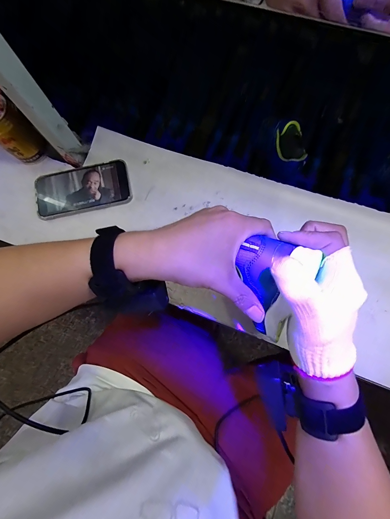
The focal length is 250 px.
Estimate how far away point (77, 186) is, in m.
0.421
